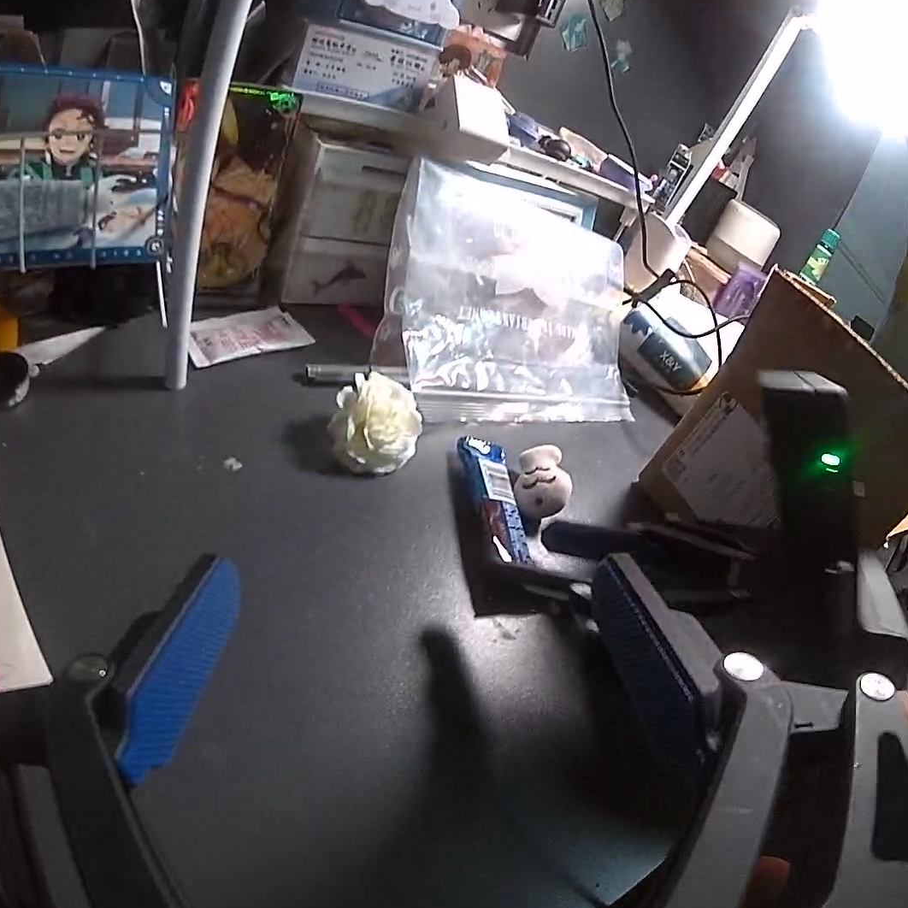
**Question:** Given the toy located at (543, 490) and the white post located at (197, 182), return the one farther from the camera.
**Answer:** It would be the toy.

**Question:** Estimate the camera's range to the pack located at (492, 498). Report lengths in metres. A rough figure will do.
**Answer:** 0.27m from the camera.

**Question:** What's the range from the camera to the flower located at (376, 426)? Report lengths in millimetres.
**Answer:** About 270mm.

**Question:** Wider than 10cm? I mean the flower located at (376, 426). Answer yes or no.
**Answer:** No.

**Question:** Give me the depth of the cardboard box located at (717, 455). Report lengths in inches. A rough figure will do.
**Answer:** About 12in from the camera.

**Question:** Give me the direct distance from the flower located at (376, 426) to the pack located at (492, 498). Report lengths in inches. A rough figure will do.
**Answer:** ~3in

